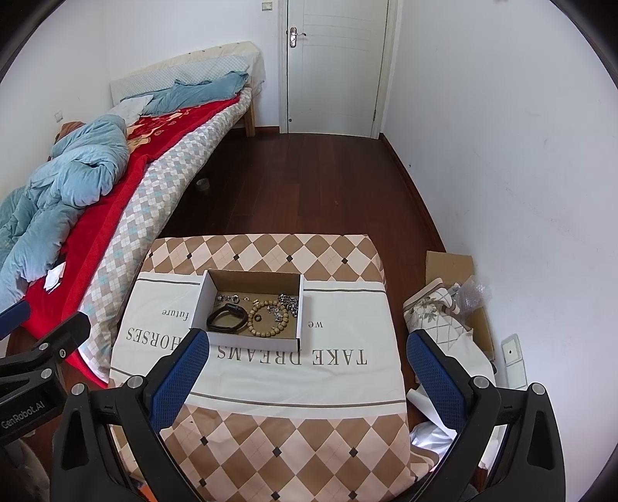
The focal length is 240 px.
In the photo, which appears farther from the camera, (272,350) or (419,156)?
(419,156)

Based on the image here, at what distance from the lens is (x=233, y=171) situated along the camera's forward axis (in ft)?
5.153

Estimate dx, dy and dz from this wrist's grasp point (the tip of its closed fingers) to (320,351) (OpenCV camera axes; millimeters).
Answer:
(22, 119, 269)

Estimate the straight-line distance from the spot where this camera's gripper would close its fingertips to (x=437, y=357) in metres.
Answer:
0.071

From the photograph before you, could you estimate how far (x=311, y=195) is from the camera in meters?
1.394

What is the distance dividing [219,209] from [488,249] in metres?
1.356

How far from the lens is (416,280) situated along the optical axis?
41.17 inches

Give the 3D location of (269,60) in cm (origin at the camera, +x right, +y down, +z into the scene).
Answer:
(-31.5, -167.6, 142.4)

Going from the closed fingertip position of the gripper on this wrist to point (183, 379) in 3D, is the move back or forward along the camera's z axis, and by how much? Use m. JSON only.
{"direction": "back", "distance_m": 0.050}

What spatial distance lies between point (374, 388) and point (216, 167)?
5.753 ft

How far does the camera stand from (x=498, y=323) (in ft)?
2.040

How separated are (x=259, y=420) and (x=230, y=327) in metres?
0.171

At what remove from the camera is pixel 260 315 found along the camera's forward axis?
0.436 m

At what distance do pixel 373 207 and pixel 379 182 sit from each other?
0.301 metres

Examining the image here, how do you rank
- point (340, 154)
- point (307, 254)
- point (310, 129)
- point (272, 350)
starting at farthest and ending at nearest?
1. point (310, 129)
2. point (340, 154)
3. point (307, 254)
4. point (272, 350)

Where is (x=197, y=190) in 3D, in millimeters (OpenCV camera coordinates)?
(-730, -482, 1421)

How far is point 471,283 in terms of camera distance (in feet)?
2.325

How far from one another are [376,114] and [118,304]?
7.481ft

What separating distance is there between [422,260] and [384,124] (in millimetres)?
1501

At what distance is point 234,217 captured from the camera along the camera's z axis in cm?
126.0

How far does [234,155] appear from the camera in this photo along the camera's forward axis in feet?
5.663

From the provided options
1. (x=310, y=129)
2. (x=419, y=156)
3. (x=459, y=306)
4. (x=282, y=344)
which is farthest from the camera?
(x=310, y=129)

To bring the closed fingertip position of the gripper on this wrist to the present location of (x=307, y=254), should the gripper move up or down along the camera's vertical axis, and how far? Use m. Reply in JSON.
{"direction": "up", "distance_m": 0.054}

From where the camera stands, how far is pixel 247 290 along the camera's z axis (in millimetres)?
458

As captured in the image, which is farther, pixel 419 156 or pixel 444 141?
pixel 419 156

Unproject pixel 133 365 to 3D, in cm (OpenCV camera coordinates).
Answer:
(-34.4, 20.4, 34.6)

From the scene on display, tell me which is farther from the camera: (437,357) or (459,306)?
(459,306)
